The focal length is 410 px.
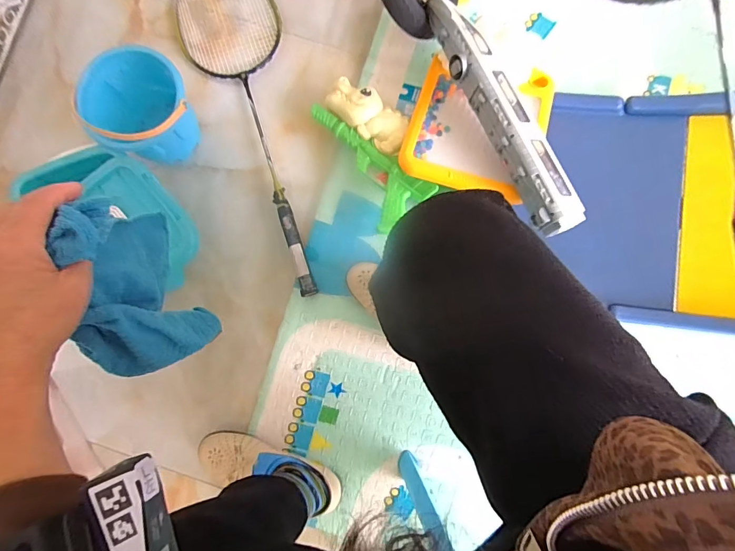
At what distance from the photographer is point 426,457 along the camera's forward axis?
2.262ft

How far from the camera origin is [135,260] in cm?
39.0

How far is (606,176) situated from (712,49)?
33.3 cm

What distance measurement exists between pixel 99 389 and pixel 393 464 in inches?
21.70

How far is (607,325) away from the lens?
27.0cm

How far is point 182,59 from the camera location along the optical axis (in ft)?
2.50

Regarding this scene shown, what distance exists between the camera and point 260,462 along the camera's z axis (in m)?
0.63

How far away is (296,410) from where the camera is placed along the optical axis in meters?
0.69

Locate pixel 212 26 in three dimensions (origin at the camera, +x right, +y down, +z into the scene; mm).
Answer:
(-295, -477, 781)

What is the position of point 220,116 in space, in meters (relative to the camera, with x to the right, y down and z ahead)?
(-0.270, -0.291, 0.750)

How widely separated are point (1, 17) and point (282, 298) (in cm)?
73.6

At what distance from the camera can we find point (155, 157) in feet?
2.23

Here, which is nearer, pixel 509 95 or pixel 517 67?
pixel 509 95

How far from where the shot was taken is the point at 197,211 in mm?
745

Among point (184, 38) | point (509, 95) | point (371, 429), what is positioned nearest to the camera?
point (509, 95)

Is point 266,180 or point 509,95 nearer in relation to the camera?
point 509,95

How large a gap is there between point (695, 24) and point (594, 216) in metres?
0.41

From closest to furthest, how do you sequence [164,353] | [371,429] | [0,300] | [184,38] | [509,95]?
1. [0,300]
2. [164,353]
3. [509,95]
4. [371,429]
5. [184,38]

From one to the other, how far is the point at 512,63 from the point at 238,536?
2.748 feet

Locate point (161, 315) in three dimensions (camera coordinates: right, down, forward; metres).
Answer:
(-0.198, 0.039, 0.393)

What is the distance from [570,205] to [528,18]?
44.1 centimetres

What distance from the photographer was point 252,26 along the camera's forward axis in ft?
2.55
